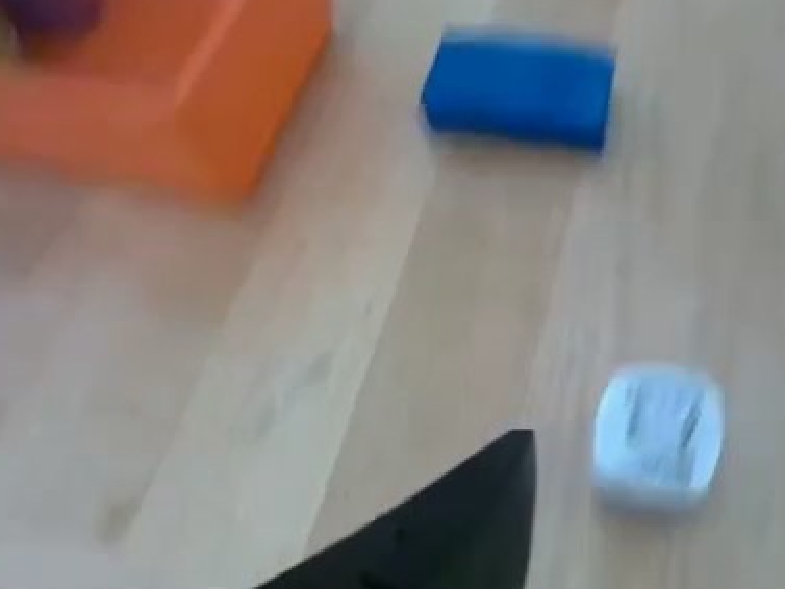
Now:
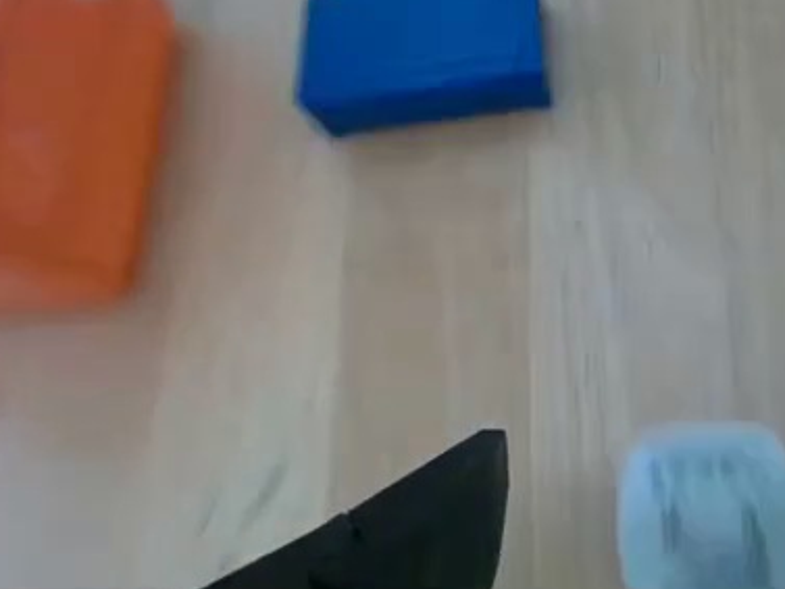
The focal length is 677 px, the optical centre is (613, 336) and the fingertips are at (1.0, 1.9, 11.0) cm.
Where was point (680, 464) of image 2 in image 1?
[647, 387]
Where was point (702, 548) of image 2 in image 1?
[651, 446]
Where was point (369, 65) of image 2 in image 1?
[481, 92]
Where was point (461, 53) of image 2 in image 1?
[549, 104]
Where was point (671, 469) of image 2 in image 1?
[640, 388]
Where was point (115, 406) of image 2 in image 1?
[207, 283]
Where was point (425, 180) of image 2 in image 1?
[495, 184]
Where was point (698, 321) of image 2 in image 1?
[672, 325]
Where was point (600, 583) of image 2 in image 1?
[561, 490]
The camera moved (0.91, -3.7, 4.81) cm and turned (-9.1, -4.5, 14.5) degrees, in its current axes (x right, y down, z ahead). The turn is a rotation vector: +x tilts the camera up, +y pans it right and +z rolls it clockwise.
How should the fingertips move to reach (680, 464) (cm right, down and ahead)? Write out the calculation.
In image 1: (647, 387)
Lens distortion: small
Without the rotation = (647, 387) rotated by (9.1, 4.5, -14.5) degrees = (698, 263)
Shift in y = 263 - 464 = -201 px
Pixels from centre = 263 - 336 = -73 px
Depth = (focal length * move down - pixels from centre * move ahead) / shift = (677 * (-3.7) - (-73) * 4.81) / (-201) = (-2504.9 - (-351.13)) / (-201) = -2153.77 / (-201) = 10.7 cm
Right of the camera = (x - centre x) * depth / focal length = (680 - 613) * 10.7 / 677 = 1.1 cm
Down from the camera = (y - centre y) * depth / focal length = (464 - 336) * 10.7 / 677 = 2.0 cm
From the fingertips = (right, down, depth) - fingertips = (1.1, 2.0, 10.7) - (1.0, 1.9, 11.0) = (0.1, 0.1, -0.3) cm
Would the fingertips close on that exact spot? yes
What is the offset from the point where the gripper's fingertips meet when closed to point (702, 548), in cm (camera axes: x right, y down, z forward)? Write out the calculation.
In image 1: (651, 446)
Lens distortion: small
Without the rotation = (651, 446) rotated by (9.1, 4.5, -14.5) degrees = (716, 319)
Shift in y = 319 - 548 = -229 px
Pixels from centre = 319 - 336 = -17 px
Depth = (focal length * move down - pixels from centre * move ahead) / shift = (677 * (-3.7) - (-17) * 4.81) / (-229) = (-2504.9 - (-81.77)) / (-229) = -2423.13 / (-229) = 10.6 cm
Right of the camera = (x - centre x) * depth / focal length = (702 - 613) * 10.6 / 677 = 1.4 cm
Down from the camera = (y - centre y) * depth / focal length = (548 - 336) * 10.6 / 677 = 3.3 cm
From the fingertips = (right, down, depth) - fingertips = (1.4, 3.3, 10.6) - (1.0, 1.9, 11.0) = (0.4, 1.4, -0.4) cm
Would the fingertips close on that exact spot? maybe
